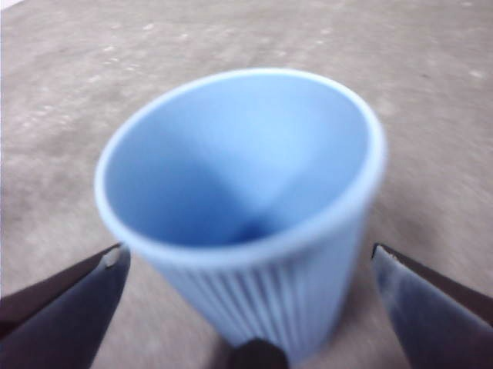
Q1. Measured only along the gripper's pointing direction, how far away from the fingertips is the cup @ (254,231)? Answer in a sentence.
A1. Ignoring sideways offset, the cup @ (254,231) is ahead of the fingertips along the tool axis by 0.02 metres.

